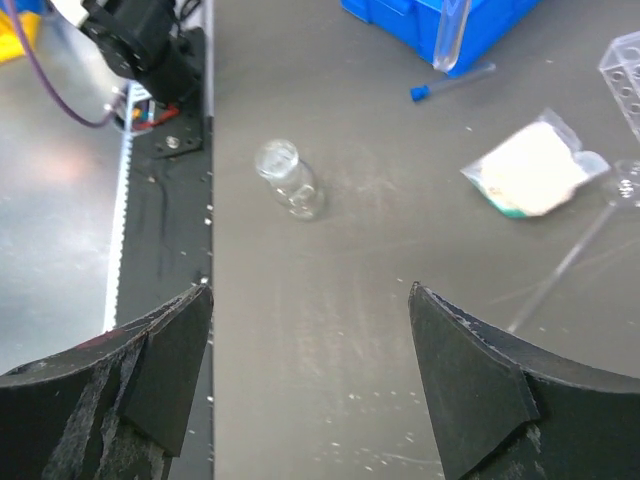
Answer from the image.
Can you tell me which is farther away, the point at (539, 314) or the point at (442, 317)? Return JSON.
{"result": "point at (539, 314)"}
Is the distance from the camera to the point at (87, 87) greater than the distance to the point at (393, 267)? Return JSON.
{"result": true}
How far away from the viewer does the point at (452, 207) sit in meters? Return JSON.
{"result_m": 0.371}
how far is it the point at (291, 377) to the point at (452, 207)
Report lengths in meters. Return JSON.
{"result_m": 0.219}
